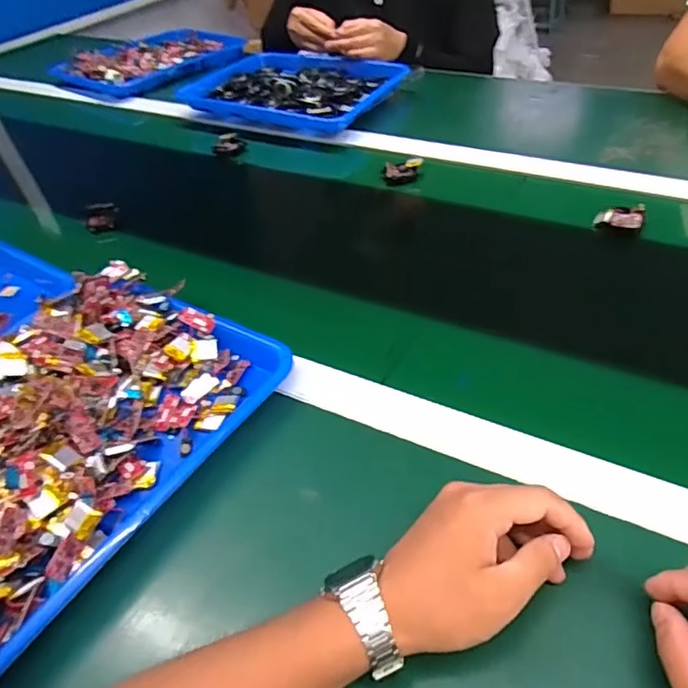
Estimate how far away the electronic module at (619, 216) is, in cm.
61.5
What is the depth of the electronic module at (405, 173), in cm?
72.9
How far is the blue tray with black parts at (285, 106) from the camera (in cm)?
91.6
